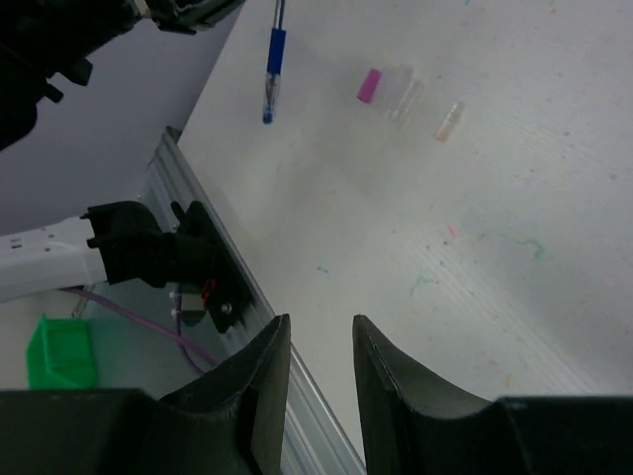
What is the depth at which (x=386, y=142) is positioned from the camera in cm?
36.2

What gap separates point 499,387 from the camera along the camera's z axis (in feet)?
0.88

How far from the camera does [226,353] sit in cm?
48.6

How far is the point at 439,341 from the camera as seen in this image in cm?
30.3

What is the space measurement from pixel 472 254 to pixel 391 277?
74 millimetres

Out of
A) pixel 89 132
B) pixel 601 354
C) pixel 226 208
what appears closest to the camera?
pixel 601 354

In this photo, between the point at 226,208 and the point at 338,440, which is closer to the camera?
the point at 338,440

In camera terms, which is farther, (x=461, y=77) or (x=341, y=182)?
(x=341, y=182)

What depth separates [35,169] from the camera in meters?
0.61

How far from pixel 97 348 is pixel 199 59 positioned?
0.59 metres

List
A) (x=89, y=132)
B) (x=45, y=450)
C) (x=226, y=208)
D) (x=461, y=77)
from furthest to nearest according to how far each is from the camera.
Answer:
(x=89, y=132) > (x=226, y=208) > (x=461, y=77) > (x=45, y=450)

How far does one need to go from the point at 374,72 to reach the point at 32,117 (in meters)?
0.29

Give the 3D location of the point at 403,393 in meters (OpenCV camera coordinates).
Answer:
(0.015, 0.028, 0.074)

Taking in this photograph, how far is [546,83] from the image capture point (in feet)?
0.90

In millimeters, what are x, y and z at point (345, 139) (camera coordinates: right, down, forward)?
(22, -107, 397)

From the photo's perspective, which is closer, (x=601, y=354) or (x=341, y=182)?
(x=601, y=354)

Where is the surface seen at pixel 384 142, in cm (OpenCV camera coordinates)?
(5.6, -9.4, 36.3)

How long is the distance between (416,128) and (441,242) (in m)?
0.11

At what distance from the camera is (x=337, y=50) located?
0.42m

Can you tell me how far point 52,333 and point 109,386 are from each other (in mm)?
174

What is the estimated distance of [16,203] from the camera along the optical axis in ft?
2.07

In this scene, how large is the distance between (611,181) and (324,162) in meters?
0.25

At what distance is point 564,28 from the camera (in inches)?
10.60
